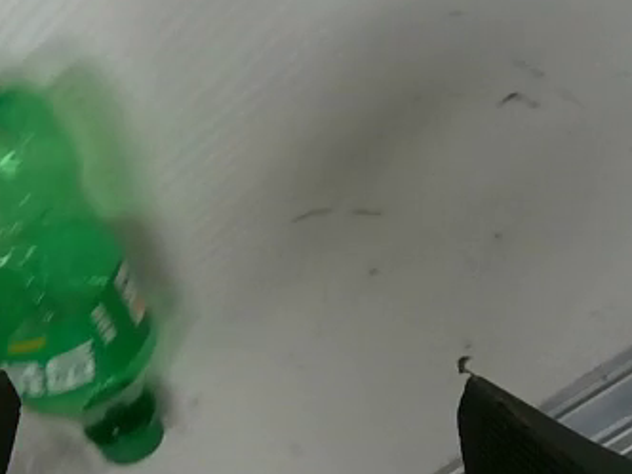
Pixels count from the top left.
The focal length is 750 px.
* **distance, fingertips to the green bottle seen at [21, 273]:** 11.5cm
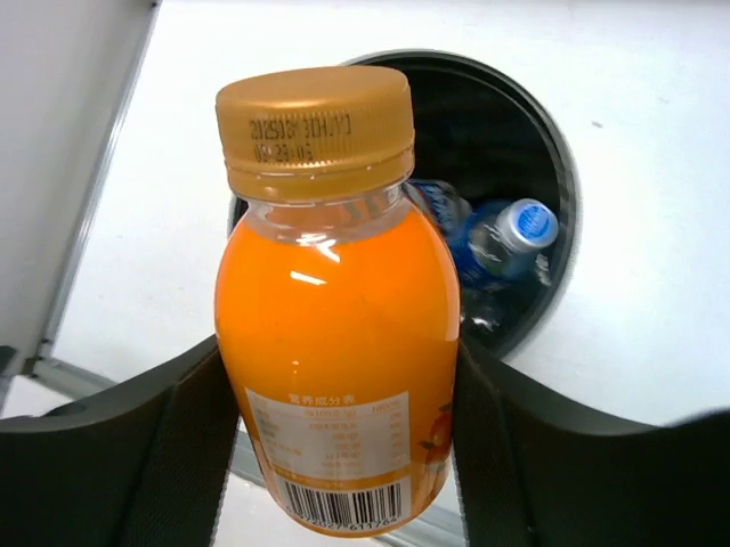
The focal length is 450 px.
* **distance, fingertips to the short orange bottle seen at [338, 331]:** 5.4cm
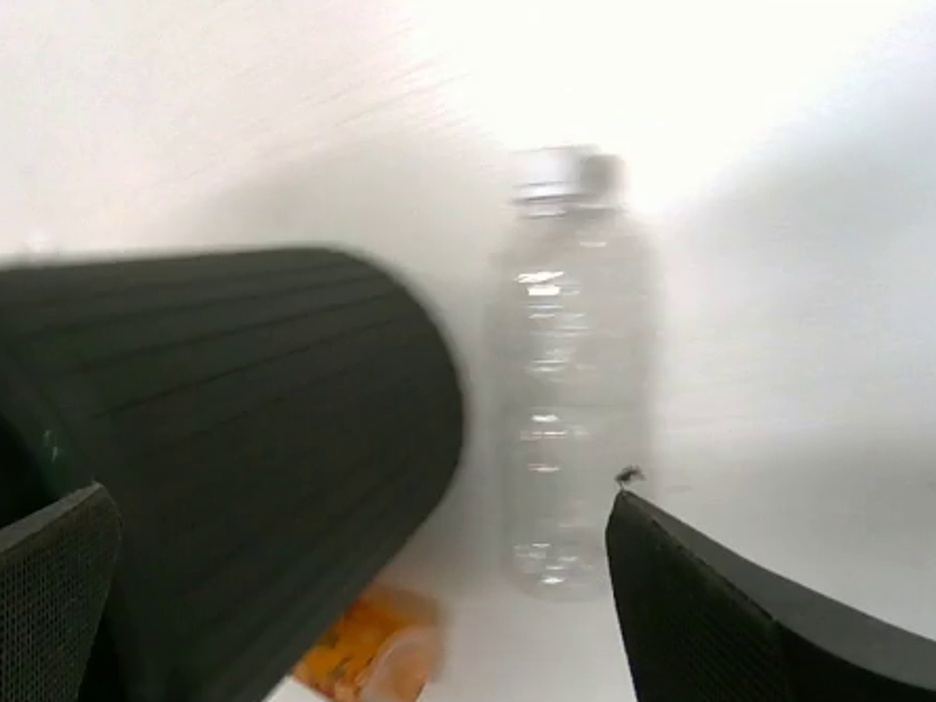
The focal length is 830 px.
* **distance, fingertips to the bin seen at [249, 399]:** 13.7cm
